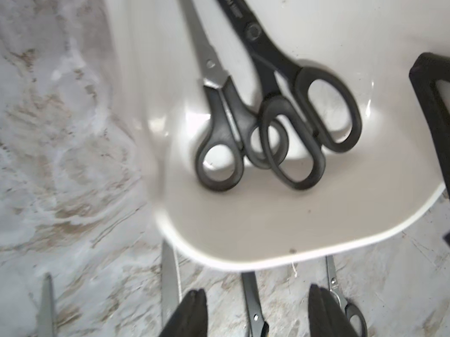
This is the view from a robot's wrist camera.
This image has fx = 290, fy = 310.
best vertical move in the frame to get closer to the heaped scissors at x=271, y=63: up
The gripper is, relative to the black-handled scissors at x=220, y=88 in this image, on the right.
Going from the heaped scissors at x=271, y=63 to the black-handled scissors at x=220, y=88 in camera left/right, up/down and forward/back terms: 3 cm left, 1 cm down and 0 cm forward.
